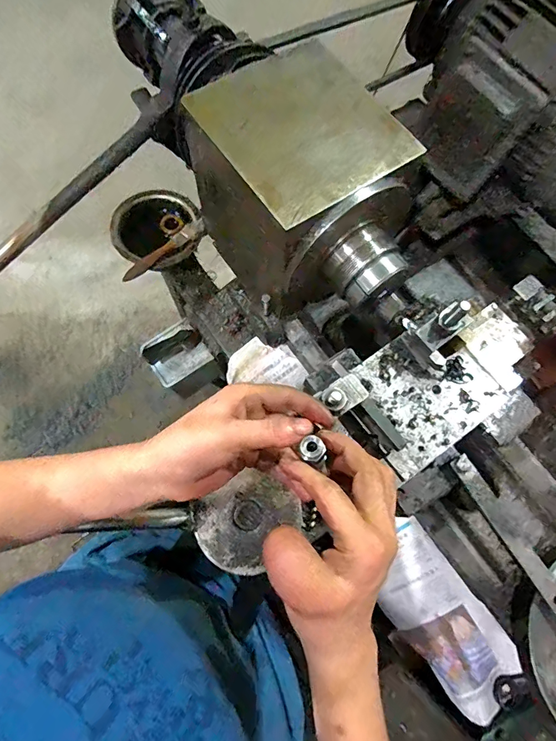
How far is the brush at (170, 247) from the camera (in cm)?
58.8
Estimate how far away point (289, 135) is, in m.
0.35
